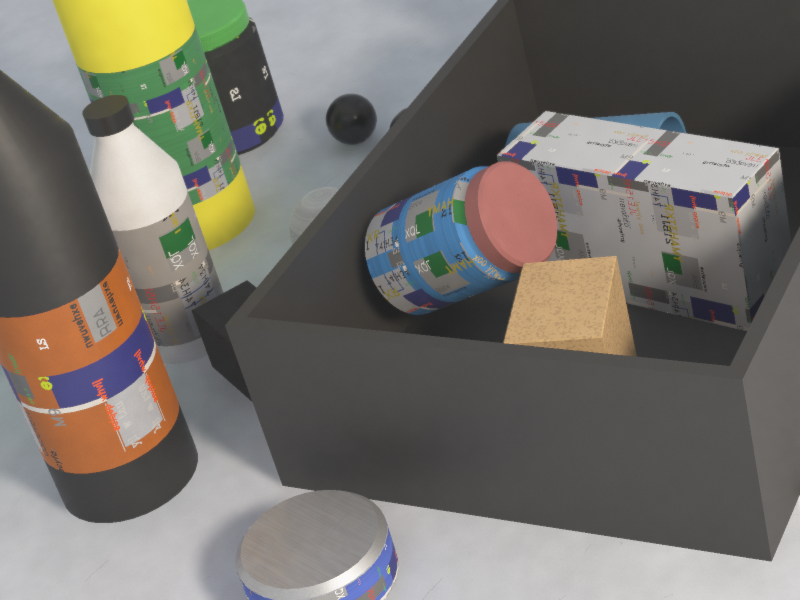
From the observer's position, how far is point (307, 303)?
1048mm

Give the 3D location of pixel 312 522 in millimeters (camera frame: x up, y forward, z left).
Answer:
(-121, 967, 48)

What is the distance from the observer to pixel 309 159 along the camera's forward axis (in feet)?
4.53

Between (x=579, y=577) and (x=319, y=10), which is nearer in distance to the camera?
(x=579, y=577)

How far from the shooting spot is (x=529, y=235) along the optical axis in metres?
1.04

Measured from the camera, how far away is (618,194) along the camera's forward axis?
1.07 metres

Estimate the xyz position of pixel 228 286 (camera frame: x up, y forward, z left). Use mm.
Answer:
(10, 1255, 122)

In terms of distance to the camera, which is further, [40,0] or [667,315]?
[40,0]

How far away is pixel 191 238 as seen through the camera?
115.4cm

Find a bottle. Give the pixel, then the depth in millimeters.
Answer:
(152, 227), 1131 millimeters

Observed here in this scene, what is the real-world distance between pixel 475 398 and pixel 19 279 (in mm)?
257

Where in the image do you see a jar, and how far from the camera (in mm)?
[460,237], 1025 mm

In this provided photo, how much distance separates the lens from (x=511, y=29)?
4.121ft

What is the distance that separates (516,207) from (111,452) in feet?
0.91

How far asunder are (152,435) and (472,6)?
0.63 m

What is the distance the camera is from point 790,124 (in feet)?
3.99

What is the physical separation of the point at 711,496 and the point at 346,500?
0.664ft

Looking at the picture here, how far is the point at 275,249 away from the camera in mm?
1282

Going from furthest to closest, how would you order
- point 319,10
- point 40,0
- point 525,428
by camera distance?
point 40,0, point 319,10, point 525,428
